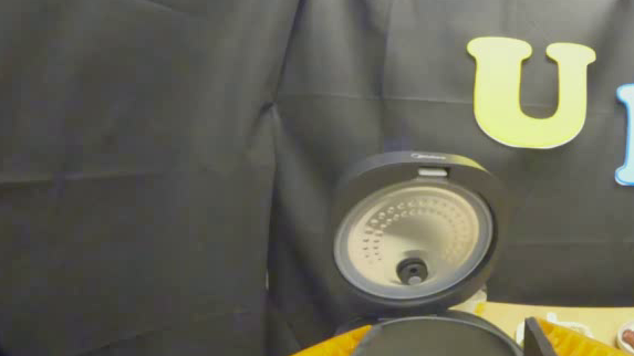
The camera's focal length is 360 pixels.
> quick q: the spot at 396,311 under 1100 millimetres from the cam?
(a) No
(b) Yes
b
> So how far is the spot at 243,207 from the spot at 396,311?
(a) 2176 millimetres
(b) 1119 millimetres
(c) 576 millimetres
c
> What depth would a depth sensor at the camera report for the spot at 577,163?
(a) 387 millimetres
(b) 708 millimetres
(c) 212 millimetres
b
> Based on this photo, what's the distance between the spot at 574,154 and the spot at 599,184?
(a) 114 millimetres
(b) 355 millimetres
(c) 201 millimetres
a
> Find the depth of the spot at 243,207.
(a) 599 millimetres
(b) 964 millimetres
b
